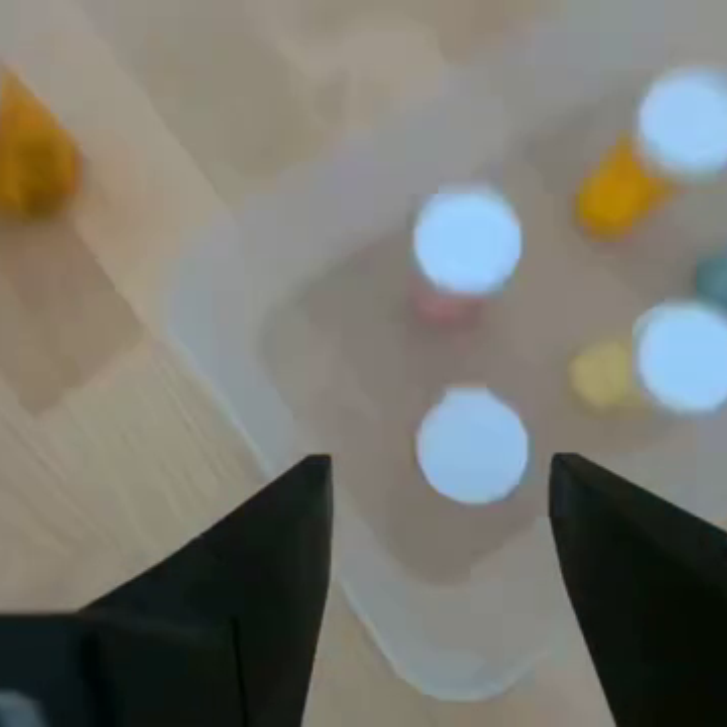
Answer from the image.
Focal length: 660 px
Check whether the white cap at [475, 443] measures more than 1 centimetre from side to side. yes
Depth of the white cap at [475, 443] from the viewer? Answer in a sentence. From where the picture was taken, the white cap at [475, 443] is about 6.0 inches away.
